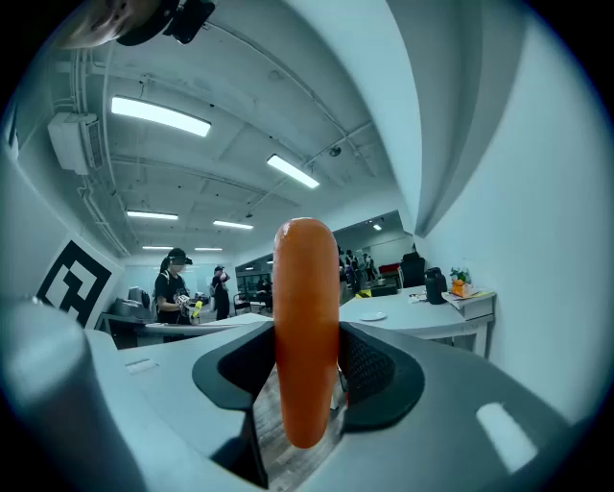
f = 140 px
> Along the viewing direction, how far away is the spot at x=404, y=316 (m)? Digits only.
0.665
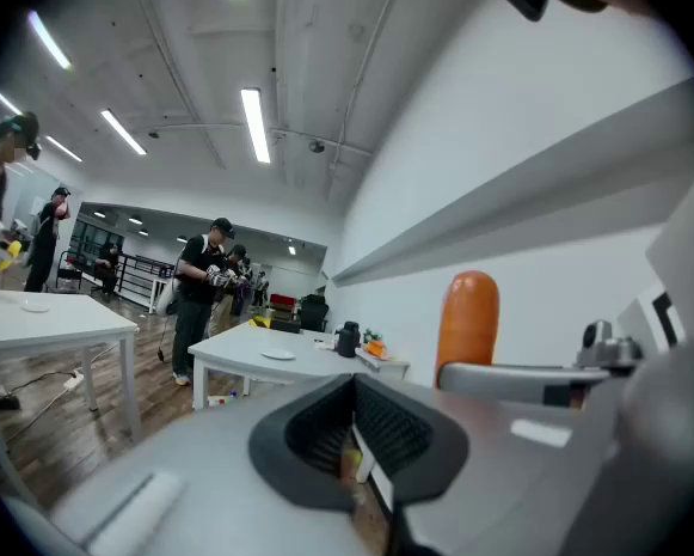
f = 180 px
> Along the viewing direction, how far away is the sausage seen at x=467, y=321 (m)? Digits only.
0.116
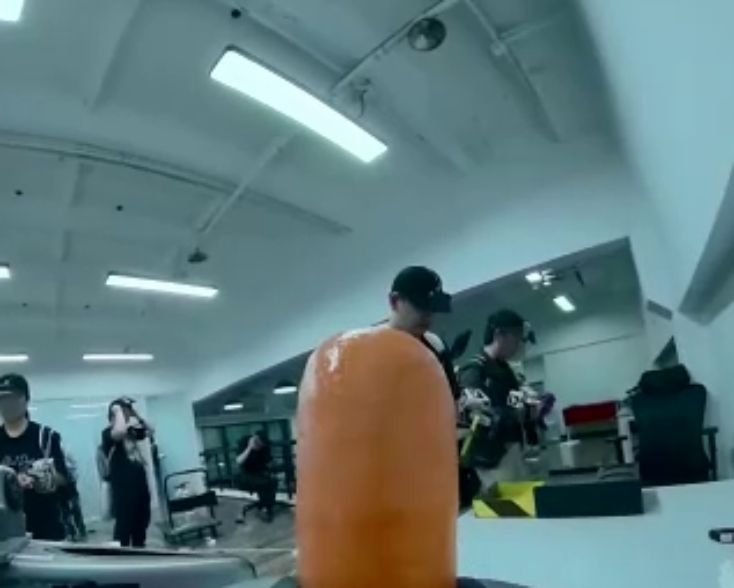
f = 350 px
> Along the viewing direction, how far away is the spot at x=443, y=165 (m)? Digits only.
3.285
